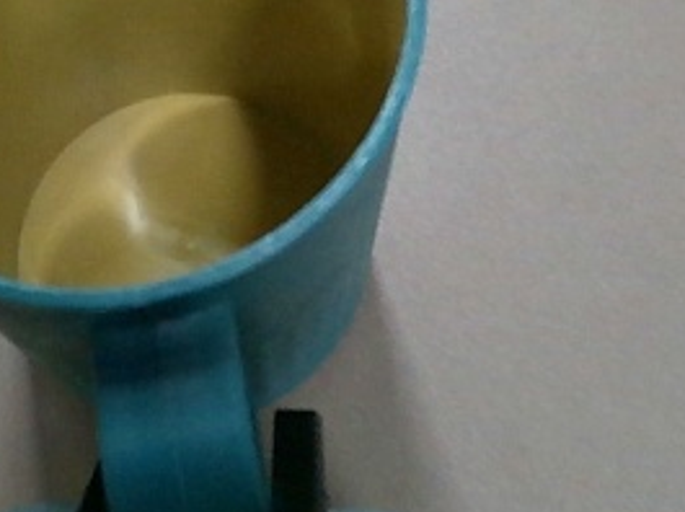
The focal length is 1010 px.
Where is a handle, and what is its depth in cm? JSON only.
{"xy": [182, 458], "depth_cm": 11.6}
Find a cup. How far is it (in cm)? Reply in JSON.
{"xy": [107, 37], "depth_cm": 19.9}
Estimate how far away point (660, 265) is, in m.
0.21
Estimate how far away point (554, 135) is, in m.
0.23
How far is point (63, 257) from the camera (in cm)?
21.0
